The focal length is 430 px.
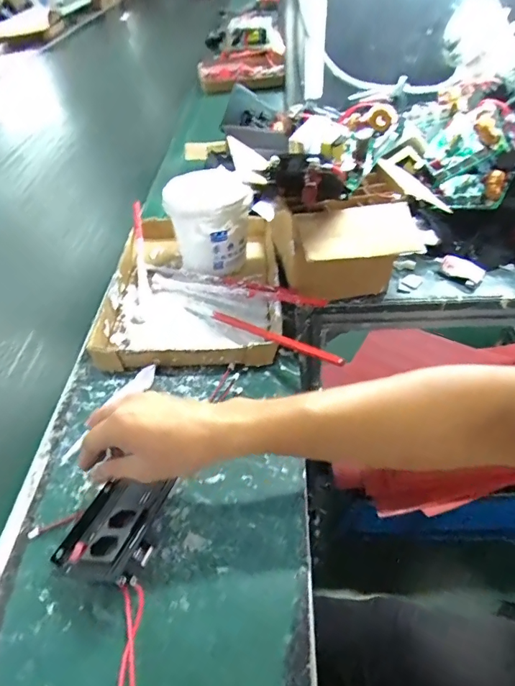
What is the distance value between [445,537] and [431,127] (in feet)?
2.811

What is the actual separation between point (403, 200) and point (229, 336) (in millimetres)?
272

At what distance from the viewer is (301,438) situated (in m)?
0.343

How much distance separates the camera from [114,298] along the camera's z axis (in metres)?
0.622

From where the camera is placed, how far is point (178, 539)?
1.295ft

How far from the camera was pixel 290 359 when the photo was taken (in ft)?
1.787

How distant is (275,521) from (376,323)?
346mm

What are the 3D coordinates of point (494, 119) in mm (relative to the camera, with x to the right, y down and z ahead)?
(325, -308, 594)

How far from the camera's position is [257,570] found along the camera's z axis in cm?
37.4

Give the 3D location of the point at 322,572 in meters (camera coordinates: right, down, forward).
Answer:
(0.160, 0.566, 1.064)

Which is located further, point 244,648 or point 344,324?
point 344,324

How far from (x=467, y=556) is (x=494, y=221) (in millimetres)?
771

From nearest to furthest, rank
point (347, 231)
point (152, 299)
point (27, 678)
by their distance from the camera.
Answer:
point (27, 678), point (347, 231), point (152, 299)

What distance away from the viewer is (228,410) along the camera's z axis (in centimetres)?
34.9

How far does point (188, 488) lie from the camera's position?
42.8 cm

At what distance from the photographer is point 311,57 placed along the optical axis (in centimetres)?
92.3

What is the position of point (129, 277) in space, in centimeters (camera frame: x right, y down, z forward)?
(-20.4, -10.5, 69.0)

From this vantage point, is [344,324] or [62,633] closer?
[62,633]

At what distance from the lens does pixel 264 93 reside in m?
1.363

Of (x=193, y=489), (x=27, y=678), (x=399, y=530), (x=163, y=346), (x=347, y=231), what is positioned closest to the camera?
(x=27, y=678)

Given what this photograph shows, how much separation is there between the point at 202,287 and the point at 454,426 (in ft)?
1.312

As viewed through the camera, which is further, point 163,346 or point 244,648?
point 163,346

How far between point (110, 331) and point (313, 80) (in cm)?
79.1
